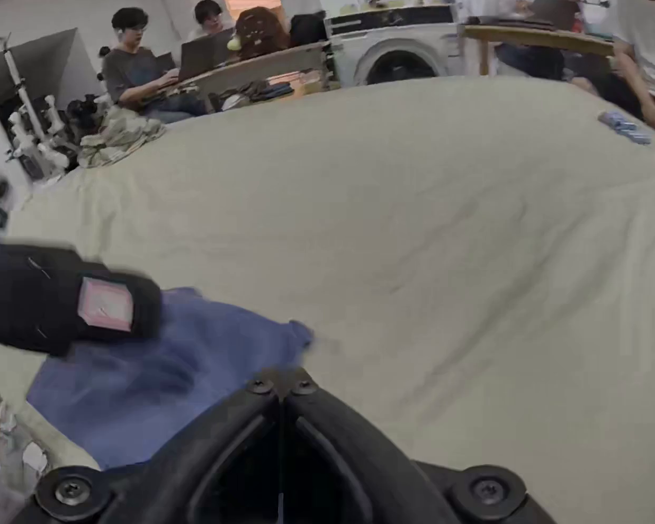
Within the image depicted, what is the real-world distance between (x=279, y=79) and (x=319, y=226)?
6.794 feet

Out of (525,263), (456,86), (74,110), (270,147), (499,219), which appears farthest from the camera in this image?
(74,110)

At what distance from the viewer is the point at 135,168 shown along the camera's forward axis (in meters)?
0.666

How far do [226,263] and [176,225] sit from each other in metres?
0.140

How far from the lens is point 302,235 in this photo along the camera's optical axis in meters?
0.322

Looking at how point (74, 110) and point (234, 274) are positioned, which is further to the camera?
point (74, 110)

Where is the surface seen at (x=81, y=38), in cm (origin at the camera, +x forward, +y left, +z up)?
(269.2, 375.3, 352.7)

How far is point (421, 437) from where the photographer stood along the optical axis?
159 millimetres

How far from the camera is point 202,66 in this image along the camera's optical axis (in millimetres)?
1284

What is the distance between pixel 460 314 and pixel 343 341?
9.1 centimetres

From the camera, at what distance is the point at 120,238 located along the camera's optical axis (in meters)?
0.387

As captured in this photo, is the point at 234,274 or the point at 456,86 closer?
the point at 234,274

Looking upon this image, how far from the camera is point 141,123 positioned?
856 mm

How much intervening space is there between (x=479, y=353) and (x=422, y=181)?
23.6 cm

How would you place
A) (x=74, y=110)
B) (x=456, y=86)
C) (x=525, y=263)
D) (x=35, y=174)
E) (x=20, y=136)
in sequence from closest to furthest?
1. (x=525, y=263)
2. (x=456, y=86)
3. (x=20, y=136)
4. (x=35, y=174)
5. (x=74, y=110)

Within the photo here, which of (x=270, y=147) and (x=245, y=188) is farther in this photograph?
(x=270, y=147)

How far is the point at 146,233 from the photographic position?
383 millimetres

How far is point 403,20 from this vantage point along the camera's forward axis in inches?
39.11

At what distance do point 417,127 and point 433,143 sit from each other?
0.286 feet

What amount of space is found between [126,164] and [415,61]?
4.146 feet

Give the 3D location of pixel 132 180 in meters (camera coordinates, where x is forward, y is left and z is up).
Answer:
(0.592, 0.458, 0.191)

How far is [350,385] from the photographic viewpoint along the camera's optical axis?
192mm

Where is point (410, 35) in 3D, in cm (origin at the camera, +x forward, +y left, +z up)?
(103.4, -40.2, 95.4)
